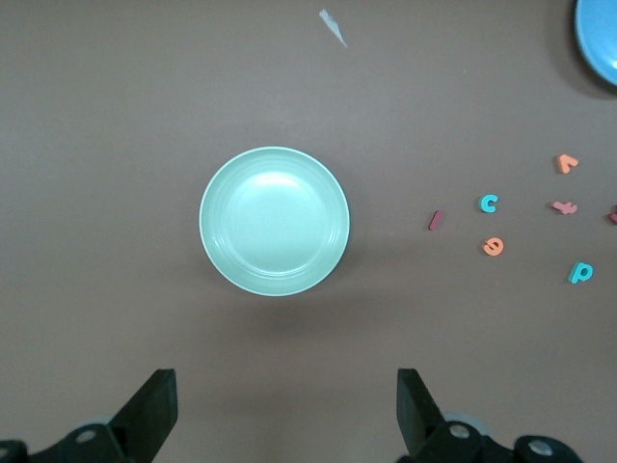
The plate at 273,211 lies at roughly 51 centimeters from the camera.
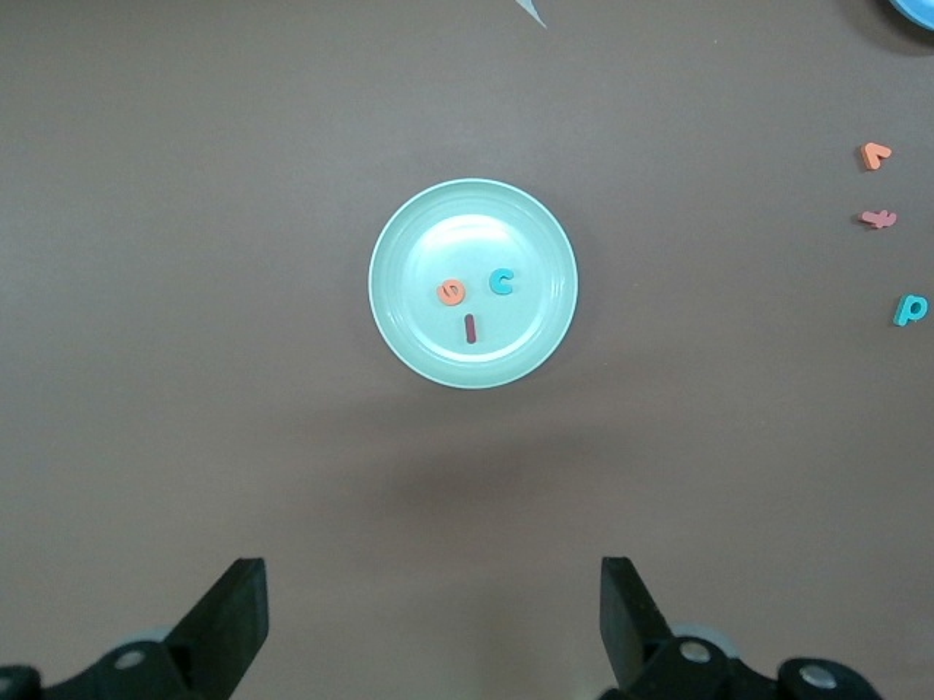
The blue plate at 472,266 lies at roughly 55 centimeters from the camera.
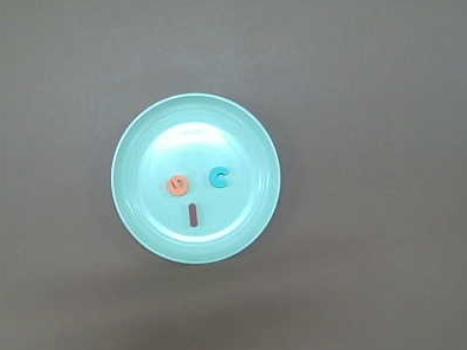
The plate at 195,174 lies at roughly 55 centimeters from the camera.
